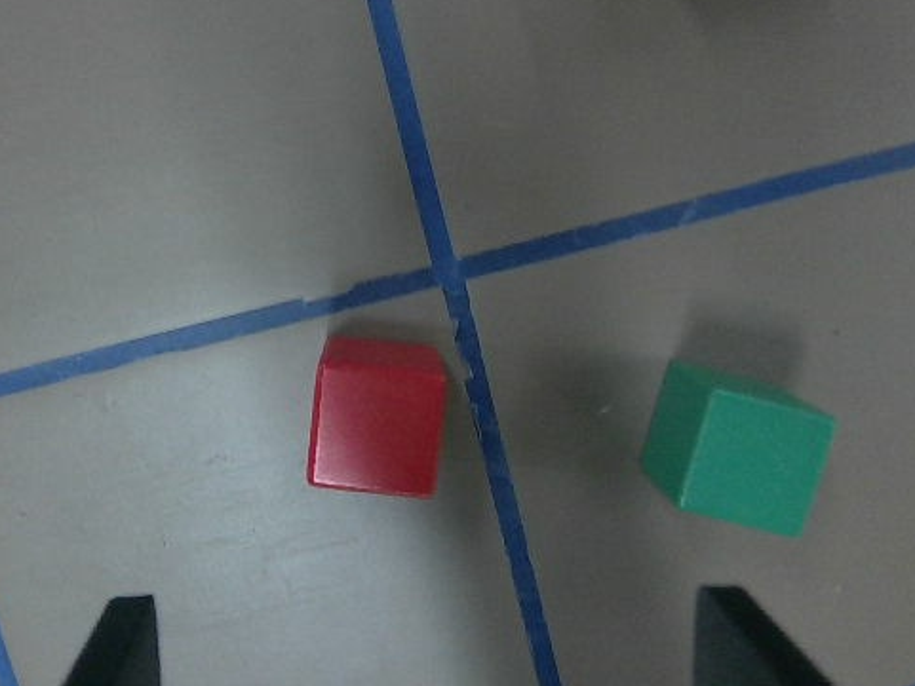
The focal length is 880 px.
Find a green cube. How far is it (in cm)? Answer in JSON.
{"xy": [737, 451], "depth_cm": 33.0}
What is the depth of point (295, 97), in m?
0.363
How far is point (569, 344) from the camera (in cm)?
37.7
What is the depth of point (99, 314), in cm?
37.8
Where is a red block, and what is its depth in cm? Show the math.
Position in the image: (381, 390)
Endpoints: (315, 410), (441, 423)
Size in pixels = sqrt((441 - 315)**2 + (423 - 410)**2) = 127 px
True size ~ 4.7 cm
Distance from the camera = focal length * true size / size in pixels = 880 * 4.7 / 127 = 32.6 cm
